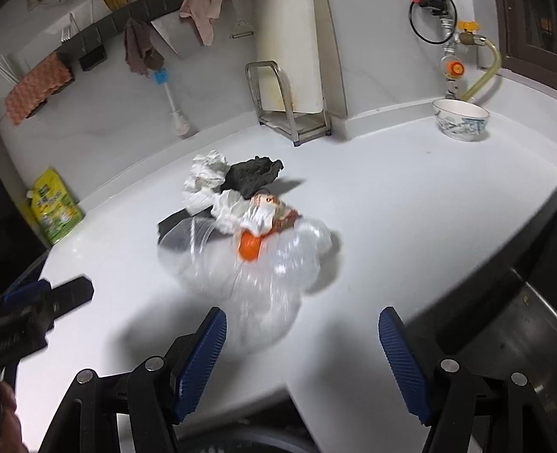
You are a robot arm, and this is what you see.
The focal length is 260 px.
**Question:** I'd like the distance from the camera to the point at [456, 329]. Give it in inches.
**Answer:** About 6.4 inches.

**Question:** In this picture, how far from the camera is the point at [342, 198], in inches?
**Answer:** About 12.7 inches.

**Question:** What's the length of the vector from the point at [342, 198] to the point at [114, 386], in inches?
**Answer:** About 12.1 inches.

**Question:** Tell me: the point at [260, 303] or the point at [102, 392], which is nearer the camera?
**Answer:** The point at [102, 392].

